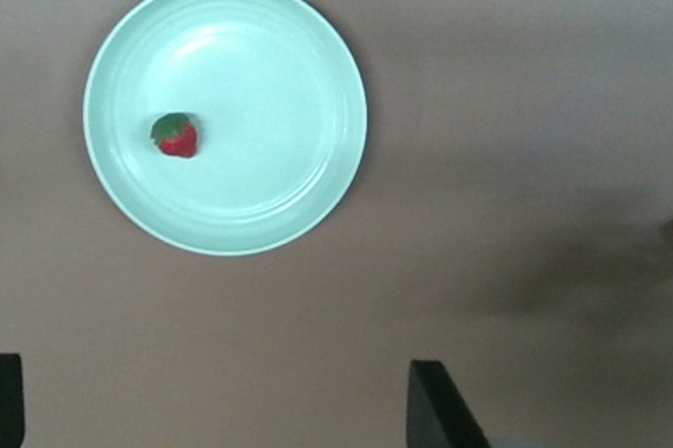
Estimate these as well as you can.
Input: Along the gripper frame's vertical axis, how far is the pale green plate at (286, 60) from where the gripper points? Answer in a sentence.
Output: Moving 9.9 centimeters up aligns it.
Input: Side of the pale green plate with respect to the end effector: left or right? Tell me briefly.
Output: Right.
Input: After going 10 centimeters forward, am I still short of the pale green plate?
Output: yes
